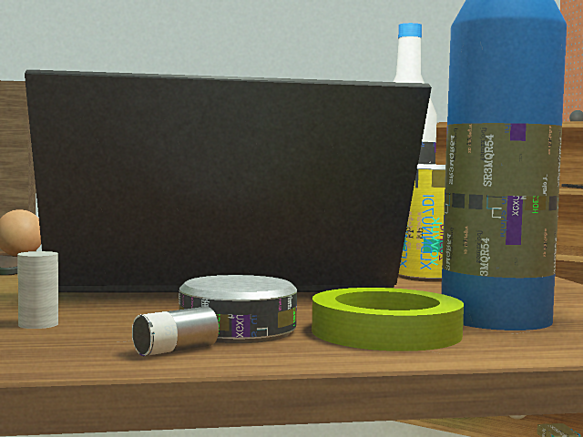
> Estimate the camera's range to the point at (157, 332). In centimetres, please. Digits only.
48.1
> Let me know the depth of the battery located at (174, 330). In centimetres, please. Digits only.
48.9
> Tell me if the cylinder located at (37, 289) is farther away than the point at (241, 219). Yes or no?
no
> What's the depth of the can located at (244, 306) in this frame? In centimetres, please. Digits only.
52.2
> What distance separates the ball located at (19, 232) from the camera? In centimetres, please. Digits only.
91.4
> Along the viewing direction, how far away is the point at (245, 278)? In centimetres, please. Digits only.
58.7
